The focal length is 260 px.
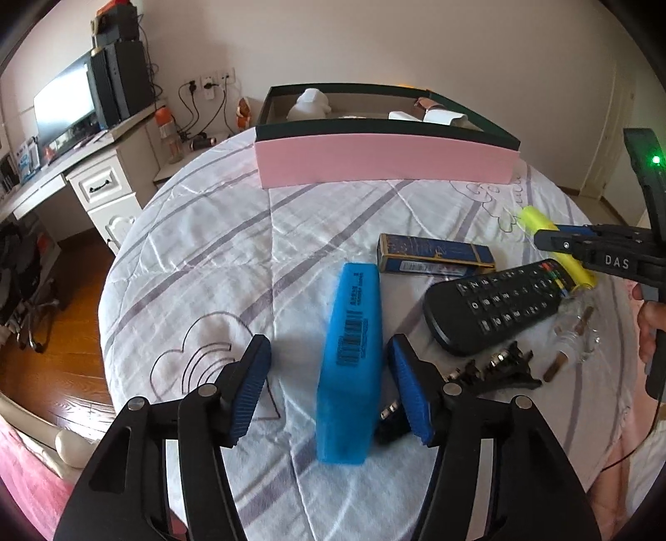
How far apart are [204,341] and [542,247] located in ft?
0.855

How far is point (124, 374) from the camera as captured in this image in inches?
3.99

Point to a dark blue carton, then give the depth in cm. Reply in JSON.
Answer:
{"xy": [433, 253], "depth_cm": 14.2}

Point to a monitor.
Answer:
[63,112]

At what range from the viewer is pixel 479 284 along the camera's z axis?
0.127 metres

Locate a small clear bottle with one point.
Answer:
(578,332)

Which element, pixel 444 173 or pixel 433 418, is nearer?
pixel 433 418

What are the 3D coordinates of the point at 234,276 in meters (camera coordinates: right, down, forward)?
(-0.054, 0.002, 0.145)

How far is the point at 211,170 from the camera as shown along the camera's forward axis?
0.238 meters

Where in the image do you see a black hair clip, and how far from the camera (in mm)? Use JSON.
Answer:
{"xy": [495, 366], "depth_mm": 98}

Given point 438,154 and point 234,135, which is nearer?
point 438,154

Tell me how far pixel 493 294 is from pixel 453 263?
31 millimetres

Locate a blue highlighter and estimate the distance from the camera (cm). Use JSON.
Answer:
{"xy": [351, 361], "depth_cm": 9.5}

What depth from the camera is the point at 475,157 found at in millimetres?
208

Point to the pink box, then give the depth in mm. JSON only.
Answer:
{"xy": [382, 160], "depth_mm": 208}

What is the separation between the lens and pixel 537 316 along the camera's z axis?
0.369 feet

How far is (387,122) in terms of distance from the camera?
0.183 metres

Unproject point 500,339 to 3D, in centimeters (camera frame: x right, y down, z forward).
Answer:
(8.9, 3.4, 10.7)

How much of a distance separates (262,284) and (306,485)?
10.6 centimetres

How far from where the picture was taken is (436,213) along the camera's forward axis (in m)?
0.188

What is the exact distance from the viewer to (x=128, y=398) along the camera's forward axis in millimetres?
94

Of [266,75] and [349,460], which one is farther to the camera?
[266,75]

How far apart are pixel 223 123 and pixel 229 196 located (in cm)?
117.0
